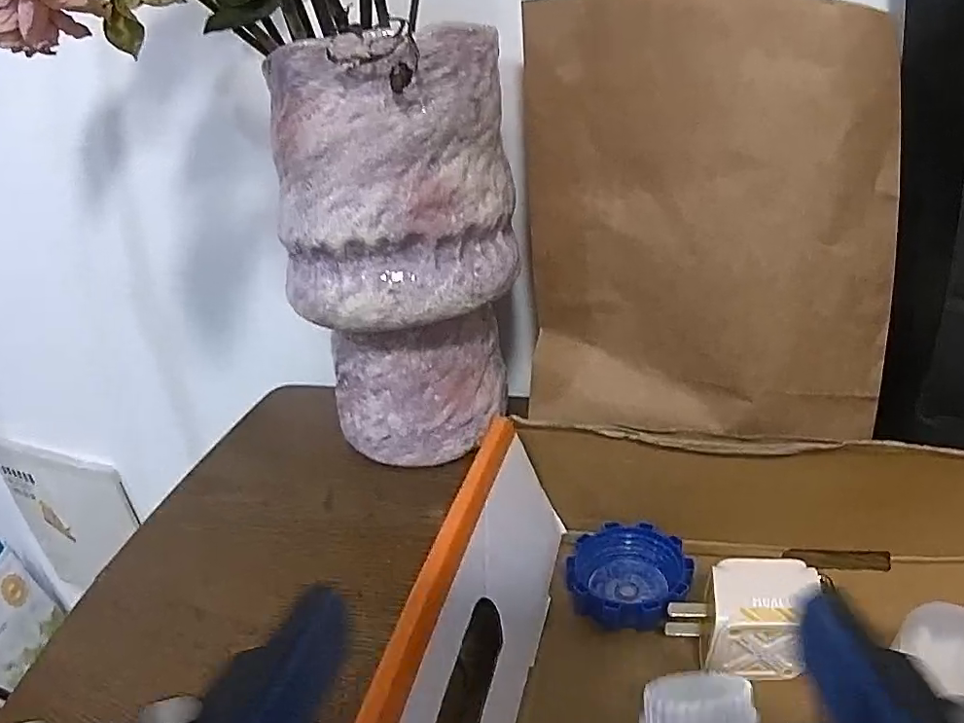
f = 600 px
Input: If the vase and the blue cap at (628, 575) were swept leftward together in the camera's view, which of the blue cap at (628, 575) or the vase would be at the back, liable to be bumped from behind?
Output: the blue cap
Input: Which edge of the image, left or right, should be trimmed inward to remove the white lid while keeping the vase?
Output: right
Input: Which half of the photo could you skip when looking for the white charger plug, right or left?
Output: left
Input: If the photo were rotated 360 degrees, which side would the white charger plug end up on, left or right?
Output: right
